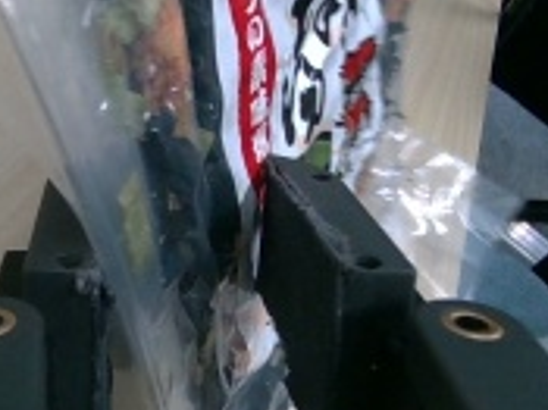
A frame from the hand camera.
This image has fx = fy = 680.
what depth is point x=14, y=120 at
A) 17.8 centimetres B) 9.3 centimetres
A
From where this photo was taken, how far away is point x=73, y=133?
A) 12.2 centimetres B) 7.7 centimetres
B
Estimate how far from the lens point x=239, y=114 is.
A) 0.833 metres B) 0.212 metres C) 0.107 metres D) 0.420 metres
C
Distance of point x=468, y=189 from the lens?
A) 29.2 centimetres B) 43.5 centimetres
A
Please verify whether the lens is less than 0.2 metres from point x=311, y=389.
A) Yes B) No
A
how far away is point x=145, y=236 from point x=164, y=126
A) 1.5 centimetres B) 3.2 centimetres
A
